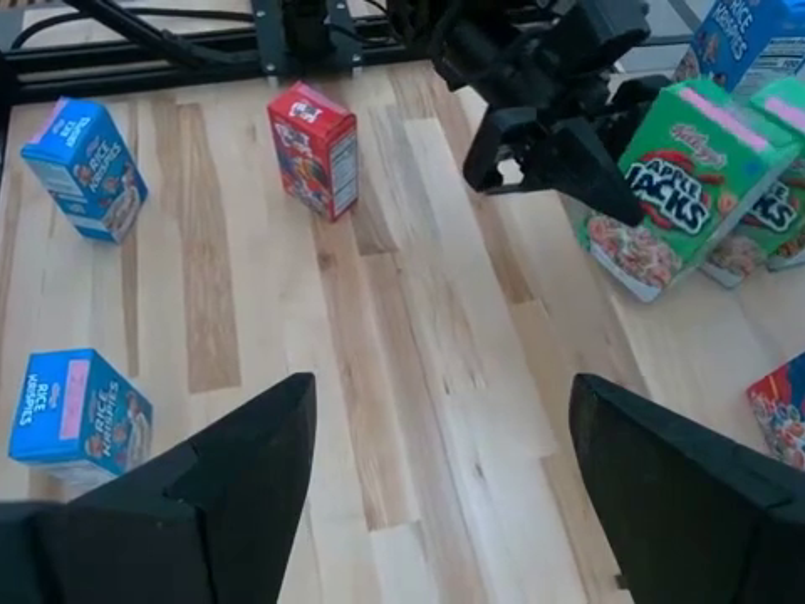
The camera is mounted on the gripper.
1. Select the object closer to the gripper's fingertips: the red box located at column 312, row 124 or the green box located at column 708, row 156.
The green box
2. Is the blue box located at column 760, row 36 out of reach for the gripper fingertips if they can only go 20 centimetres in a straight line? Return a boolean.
True
